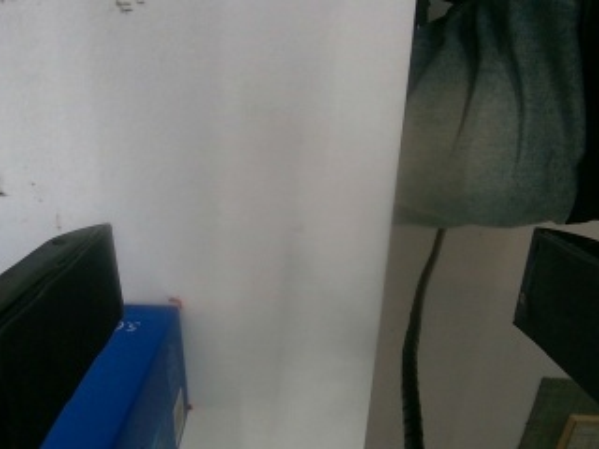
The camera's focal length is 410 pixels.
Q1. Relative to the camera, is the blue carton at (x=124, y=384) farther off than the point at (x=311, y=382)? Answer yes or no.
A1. no

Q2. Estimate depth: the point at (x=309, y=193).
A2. 26.0 centimeters

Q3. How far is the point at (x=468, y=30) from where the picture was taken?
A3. 38.1 centimeters

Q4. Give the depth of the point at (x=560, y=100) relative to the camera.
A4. 34.1 centimeters

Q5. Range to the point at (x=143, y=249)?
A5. 26.9 centimeters

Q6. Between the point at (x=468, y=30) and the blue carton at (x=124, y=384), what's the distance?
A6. 40.1 centimeters

